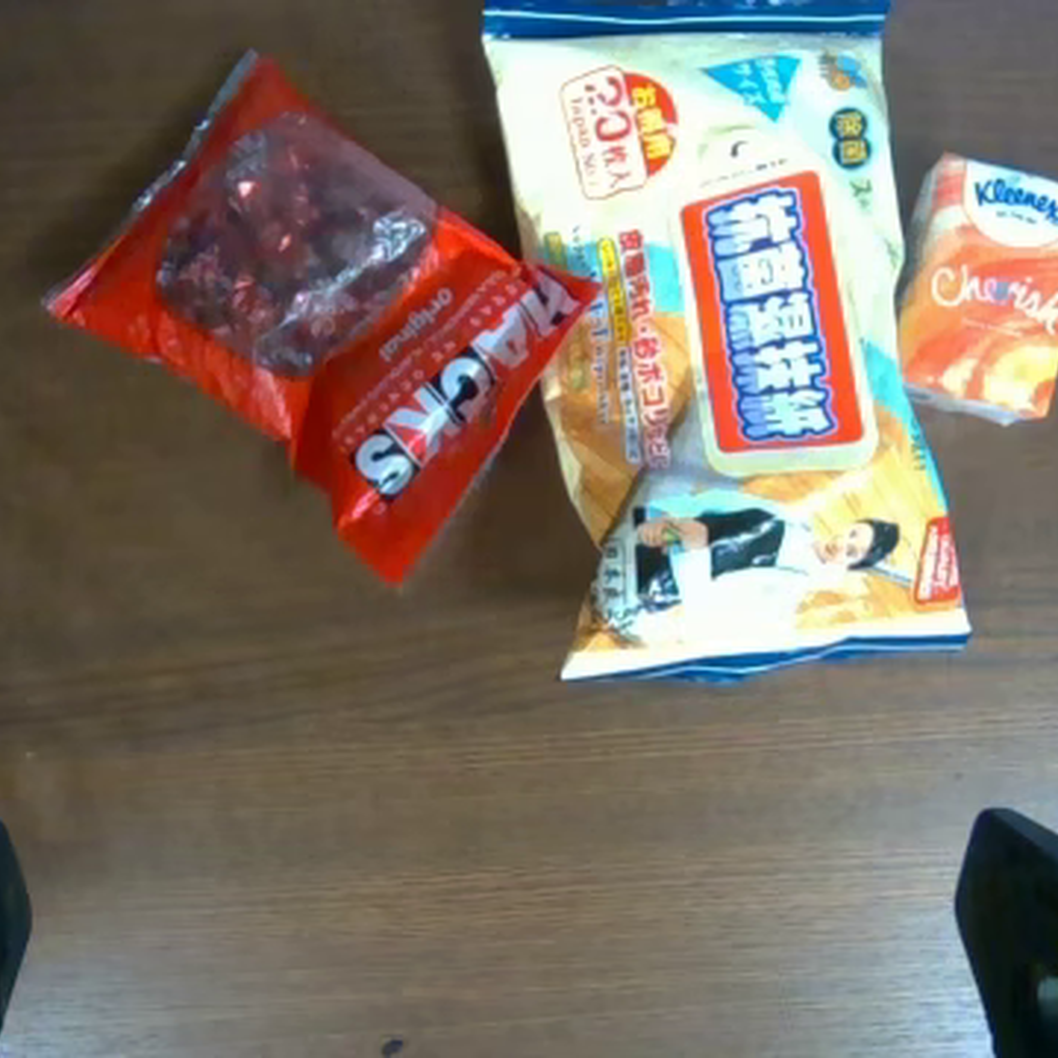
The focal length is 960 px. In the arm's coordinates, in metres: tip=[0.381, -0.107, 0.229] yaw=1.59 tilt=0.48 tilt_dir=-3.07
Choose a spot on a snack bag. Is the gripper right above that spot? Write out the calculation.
Snack bag: at (750, 336)
Where the gripper would land: (510, 644)
Gap right in the image ≈ 0.073 m
Gap up in the image ≈ 0.099 m
Image right, in the arm's axes = (cos(yaw), sin(yaw)) = (cos(1.59), sin(1.59)) = (-0.019, 1.000)
Image up, in the arm's axes = (-sin(yaw), cos(yaw)) = (-1.000, -0.019)
Move = gap right · image right + gap up · image up = 0.073 · (-0.019, 1.000) + 0.099 · (-1.000, -0.019) = (-0.100, 0.071) m
Goal = tip + move = (0.381, -0.107) + (-0.100, 0.071) = (0.281, -0.036) m
Distance to move = √((-0.100)² + 0.071²) = 0.123 m
Lined up (within 0.02 m)? 0.123 ≥ 0.02, so no
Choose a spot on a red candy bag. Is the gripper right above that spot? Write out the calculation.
Red candy bag: at (327, 318)
Where the gripper would land: (510, 644)
Gap right in the image ≈ -0.058 m
Gap up in the image ≈ 0.106 m
Image right, in the arm's axes = (cos(yaw), sin(yaw)) = (cos(1.59), sin(1.59)) = (-0.019, 1.000)
Image up, in the arm's axes = (-sin(yaw), cos(yaw)) = (-1.000, -0.019)
Move = gap right · image right + gap up · image up = -0.058 · (-0.019, 1.000) + 0.106 · (-1.000, -0.019) = (-0.105, -0.060) m
Goal = tip + move = (0.381, -0.107) + (-0.105, -0.060) = (0.276, -0.167) m
Distance to move = √((-0.105)² + (-0.060)²) = 0.121 m
Lined up (within 0.02 m)? 0.121 ≥ 0.02, so no
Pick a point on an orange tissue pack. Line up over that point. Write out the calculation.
Orange tissue pack: at (1000, 289)
Where the gripper would land: (510, 644)
Gap right in the image ≈ 0.154 m
Gap up in the image ≈ 0.117 m
Image right, in the arm's axes = (cos(yaw), sin(yaw)) = (cos(1.59), sin(1.59)) = (-0.019, 1.000)
Image up, in the arm's axes = (-sin(yaw), cos(yaw)) = (-1.000, -0.019)
Move = gap right · image right + gap up · image up = 0.154 · (-0.019, 1.000) + 0.117 · (-1.000, -0.019) = (-0.120, 0.152) m
Goal = tip + move = (0.381, -0.107) + (-0.120, 0.152) = (0.261, 0.045) m
Distance to move = √((-0.120)² + 0.152²) = 0.194 m
Lined up before moving (within 0.02 m)? 0.194 ≥ 0.02, so no
